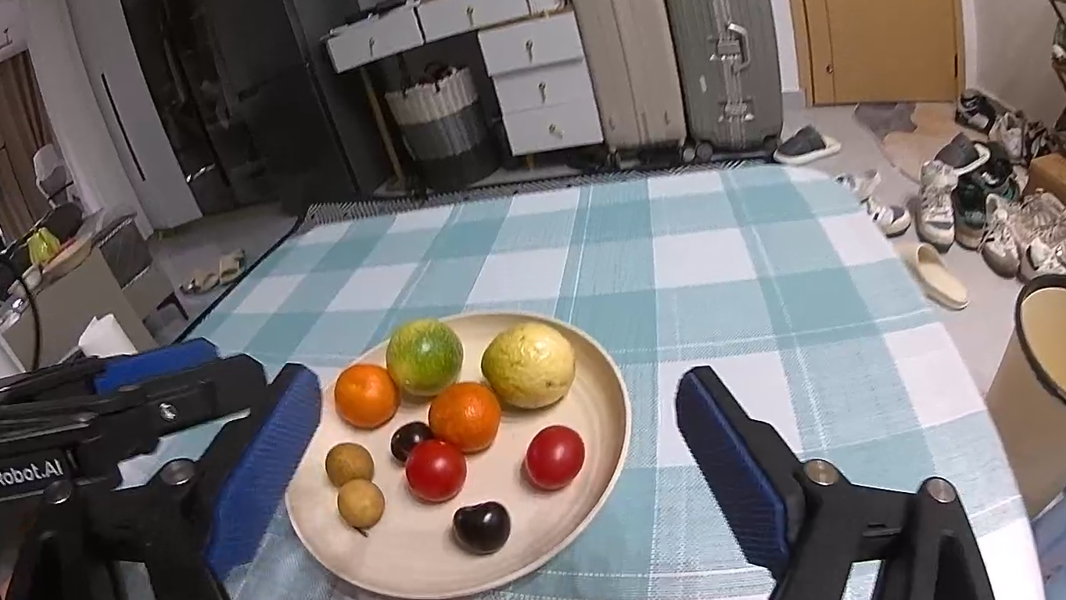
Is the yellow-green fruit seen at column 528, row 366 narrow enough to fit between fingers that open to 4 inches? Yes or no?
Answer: Yes.
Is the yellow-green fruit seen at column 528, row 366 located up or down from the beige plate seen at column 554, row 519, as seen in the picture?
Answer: up
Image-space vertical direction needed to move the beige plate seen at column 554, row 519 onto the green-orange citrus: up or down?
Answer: up
